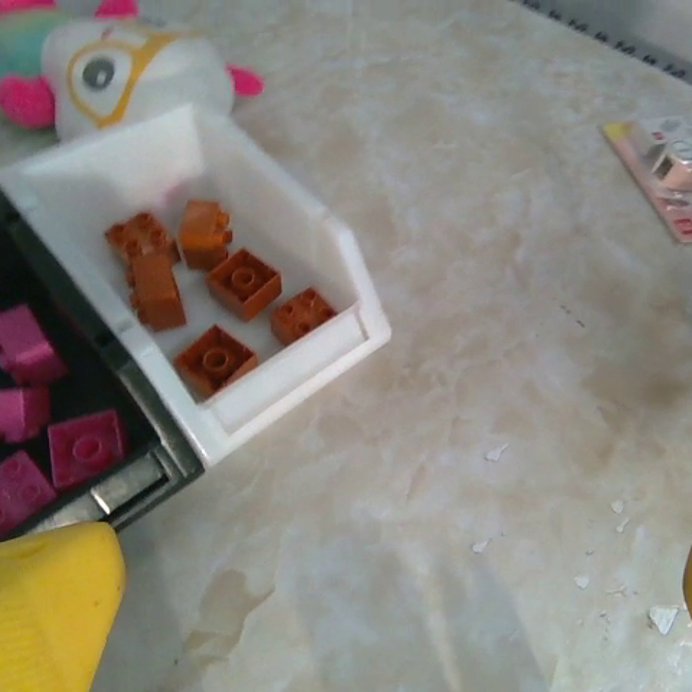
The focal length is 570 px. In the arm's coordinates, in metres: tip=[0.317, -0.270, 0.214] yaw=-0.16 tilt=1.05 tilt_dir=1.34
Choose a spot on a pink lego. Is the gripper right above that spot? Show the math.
Pink lego: at (2, 498)
Going straight down, the gripper lands at: (349, 664)
Error right in the picture ≈ -0.164 m
Error up in the picture ≈ 0.062 m
Picture right, in the arm's axes = (cos(yaw), sin(yaw)) = (cos(-0.16), sin(-0.16)) = (0.987, -0.159)
Picture up, in the arm's axes = (-sin(yaw), cos(yaw)) = (0.159, 0.987)
Move = error right × picture right + error up × picture up = -0.164 × (0.987, -0.159) + 0.062 × (0.159, 0.987) = (-0.152, 0.087) m
Target = tip + move = (0.317, -0.270) + (-0.152, 0.087) = (0.165, -0.183) m
Length of the move = √((-0.152)² + 0.087²) = 0.175 m
Lined up (within 0.02 m)? 0.175 ≥ 0.02, so no
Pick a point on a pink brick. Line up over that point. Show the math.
Pink brick: at (28, 356)
Going straight down, the gripper lands at: (349, 664)
Error right in the picture ≈ -0.172 m
Error up in the picture ≈ 0.131 m
Picture right, in the arm's axes = (cos(yaw), sin(yaw)) = (cos(-0.16), sin(-0.16)) = (0.987, -0.159)
Picture up, in the arm's axes = (-sin(yaw), cos(yaw)) = (0.159, 0.987)
Move = error right × picture right + error up × picture up = -0.172 × (0.987, -0.159) + 0.131 × (0.159, 0.987) = (-0.149, 0.157) m
Target = tip + move = (0.317, -0.270) + (-0.149, 0.157) = (0.168, -0.113) m
Length of the move = √((-0.149)² + 0.157²) = 0.216 m
Already lined up (within 0.02 m)? 0.216 ≥ 0.02, so no
